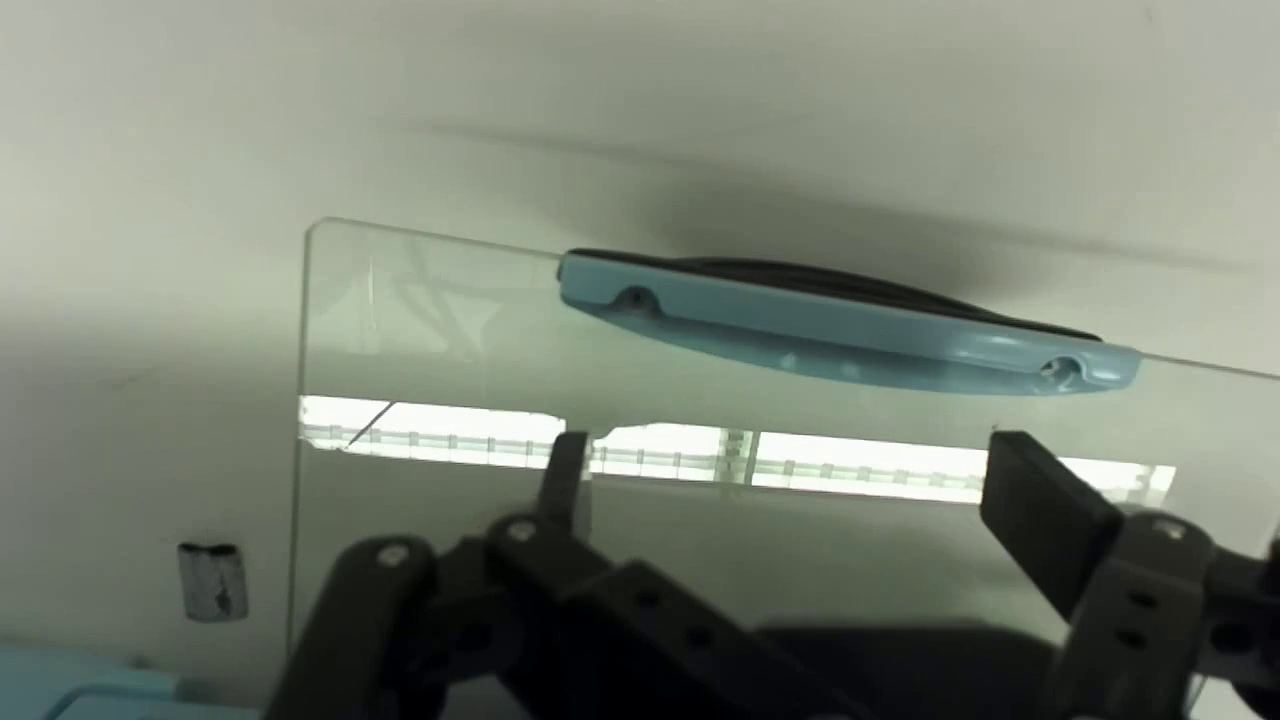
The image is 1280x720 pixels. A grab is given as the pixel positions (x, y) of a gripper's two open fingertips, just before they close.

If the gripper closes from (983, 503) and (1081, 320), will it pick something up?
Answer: No

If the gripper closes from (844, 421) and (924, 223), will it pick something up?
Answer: Yes

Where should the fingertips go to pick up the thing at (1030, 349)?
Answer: [[803, 395], [843, 234]]

